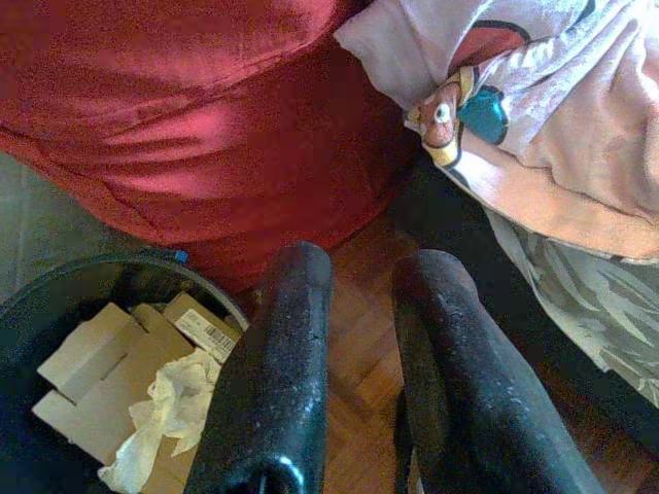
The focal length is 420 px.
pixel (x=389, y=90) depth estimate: 320 millimeters
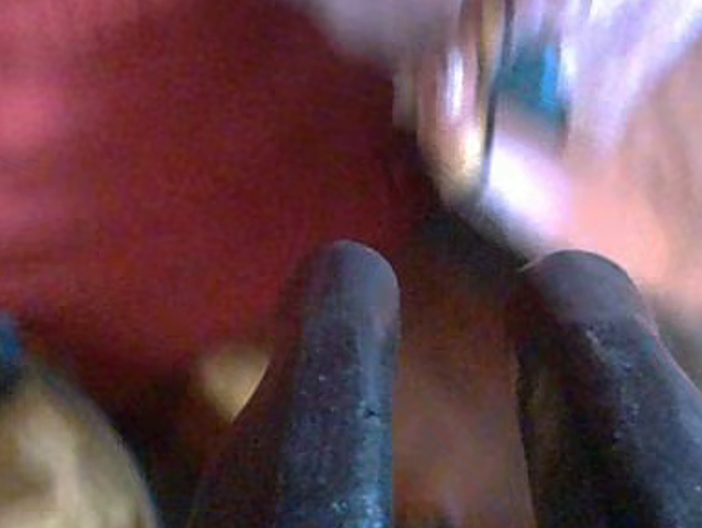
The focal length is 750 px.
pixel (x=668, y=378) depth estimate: 67 millimeters
